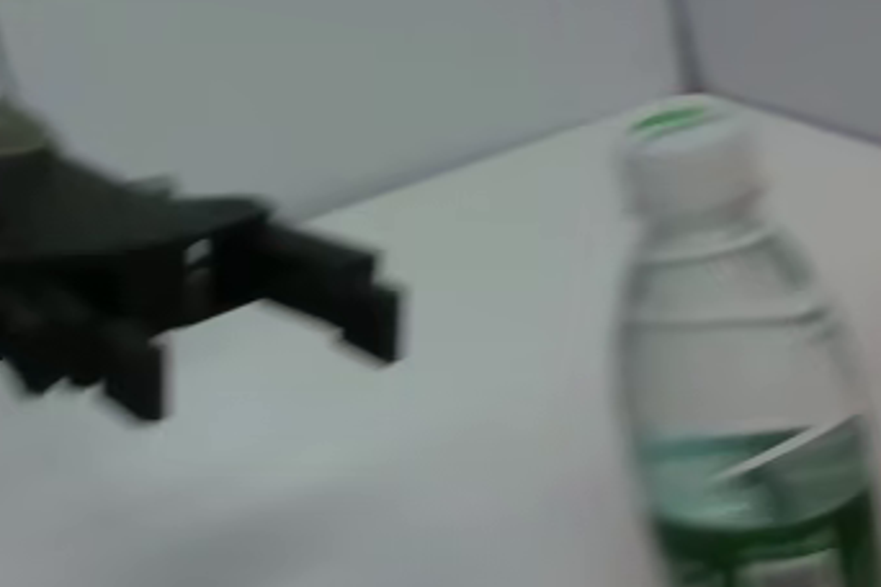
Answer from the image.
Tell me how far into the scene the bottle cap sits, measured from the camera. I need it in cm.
37.1 cm
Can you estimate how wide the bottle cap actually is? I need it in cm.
3.0 cm
